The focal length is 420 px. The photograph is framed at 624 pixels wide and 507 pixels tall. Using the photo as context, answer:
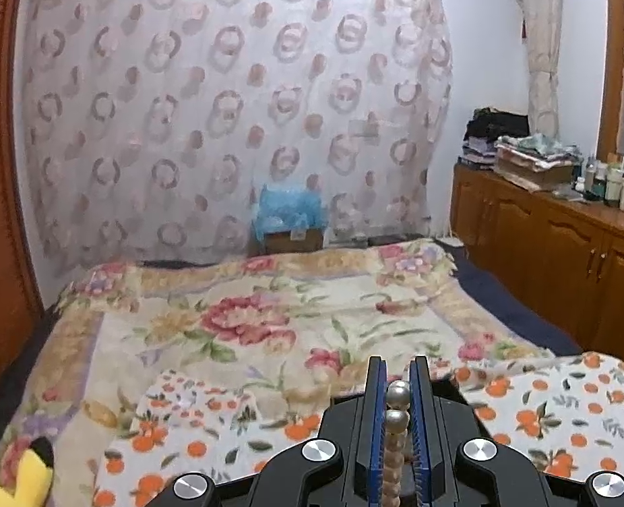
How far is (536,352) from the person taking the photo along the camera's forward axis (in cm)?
94.8

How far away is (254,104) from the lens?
1983 mm

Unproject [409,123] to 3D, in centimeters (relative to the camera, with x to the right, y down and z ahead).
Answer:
(50.9, -71.1, 213.7)

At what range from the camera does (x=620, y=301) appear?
48.22 inches

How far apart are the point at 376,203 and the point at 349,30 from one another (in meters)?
0.96

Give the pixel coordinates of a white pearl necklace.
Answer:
[389, 489]

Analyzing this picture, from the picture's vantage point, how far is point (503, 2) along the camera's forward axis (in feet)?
6.49

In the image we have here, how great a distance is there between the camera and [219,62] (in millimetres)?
1861

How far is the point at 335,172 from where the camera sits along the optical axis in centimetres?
218.7

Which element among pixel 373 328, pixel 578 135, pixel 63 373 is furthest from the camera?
pixel 578 135

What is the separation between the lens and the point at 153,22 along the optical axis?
1705 millimetres

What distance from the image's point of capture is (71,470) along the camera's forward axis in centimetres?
56.7

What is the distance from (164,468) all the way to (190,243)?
186.4cm

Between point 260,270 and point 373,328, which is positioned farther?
point 260,270

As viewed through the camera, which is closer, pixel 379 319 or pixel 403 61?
pixel 379 319

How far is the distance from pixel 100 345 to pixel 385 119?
175.6 cm

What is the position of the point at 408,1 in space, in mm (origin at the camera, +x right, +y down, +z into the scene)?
(450, -1367, 1902)

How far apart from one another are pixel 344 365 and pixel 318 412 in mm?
179
